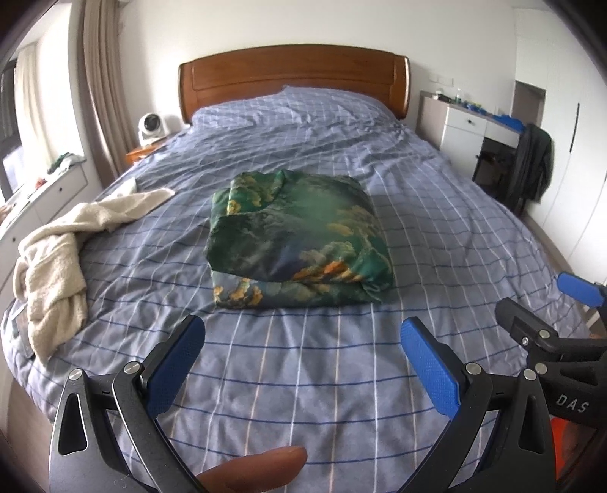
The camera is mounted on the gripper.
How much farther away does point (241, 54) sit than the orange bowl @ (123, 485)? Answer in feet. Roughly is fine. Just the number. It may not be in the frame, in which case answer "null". null
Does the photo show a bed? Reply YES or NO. YES
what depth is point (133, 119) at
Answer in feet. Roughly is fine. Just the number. 5
